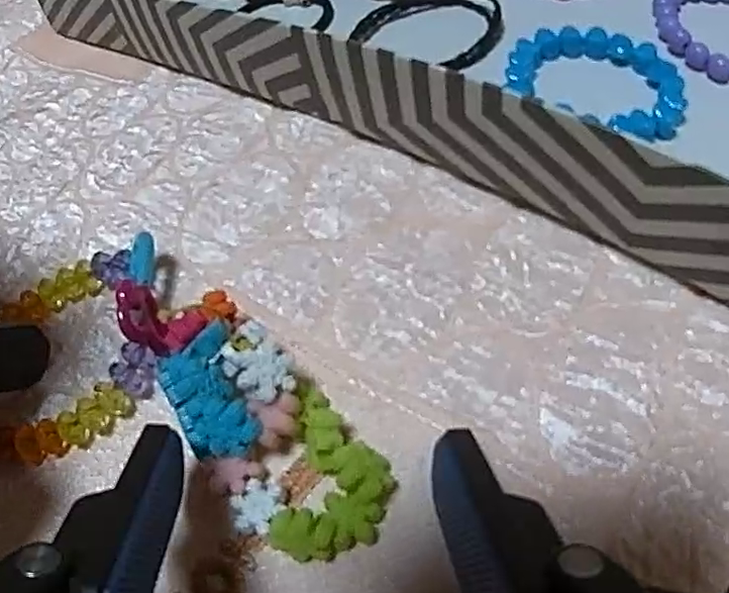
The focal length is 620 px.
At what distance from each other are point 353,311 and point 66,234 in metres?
0.10

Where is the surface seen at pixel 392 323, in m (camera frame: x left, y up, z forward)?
(-0.007, -0.007, 0.149)

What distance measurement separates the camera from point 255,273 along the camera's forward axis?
0.16 meters

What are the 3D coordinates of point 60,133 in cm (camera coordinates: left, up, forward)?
(11.8, 6.4, 21.4)

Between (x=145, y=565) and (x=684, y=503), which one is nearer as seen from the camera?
(x=145, y=565)

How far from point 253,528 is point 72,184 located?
0.453 ft

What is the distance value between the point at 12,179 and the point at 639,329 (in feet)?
0.70

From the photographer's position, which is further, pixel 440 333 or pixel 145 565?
pixel 440 333

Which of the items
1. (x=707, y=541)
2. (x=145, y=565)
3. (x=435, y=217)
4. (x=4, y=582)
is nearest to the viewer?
(x=4, y=582)

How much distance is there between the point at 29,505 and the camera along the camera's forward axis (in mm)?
129

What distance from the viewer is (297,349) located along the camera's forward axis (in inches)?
5.81

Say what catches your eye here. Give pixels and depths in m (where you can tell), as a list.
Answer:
- amber bracelet (58,426)
- striped box (431,108): 0.155 m
- green beads (345,482): 0.120 m

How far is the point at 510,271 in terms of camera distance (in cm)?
15.3

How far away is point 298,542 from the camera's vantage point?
0.384ft

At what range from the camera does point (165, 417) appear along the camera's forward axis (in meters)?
0.14

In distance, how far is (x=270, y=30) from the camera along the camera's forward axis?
168 mm

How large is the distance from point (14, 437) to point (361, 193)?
4.59 inches

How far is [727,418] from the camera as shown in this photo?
0.404 ft
